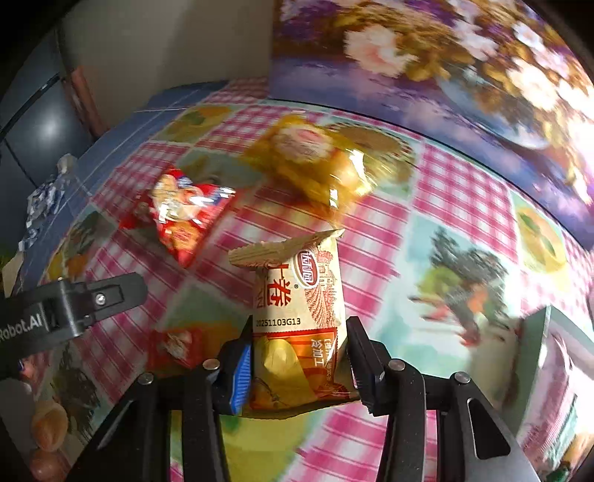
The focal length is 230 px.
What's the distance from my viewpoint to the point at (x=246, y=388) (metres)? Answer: Approx. 0.08 m.
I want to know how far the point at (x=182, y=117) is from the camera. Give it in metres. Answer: Approx. 0.29 m.
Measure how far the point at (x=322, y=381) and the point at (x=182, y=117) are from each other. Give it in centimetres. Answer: Approx. 41 cm.
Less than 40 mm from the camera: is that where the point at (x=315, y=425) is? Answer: No.
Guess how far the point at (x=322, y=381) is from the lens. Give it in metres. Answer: Approx. 0.09 m.
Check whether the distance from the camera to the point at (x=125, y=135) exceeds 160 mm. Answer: Yes.
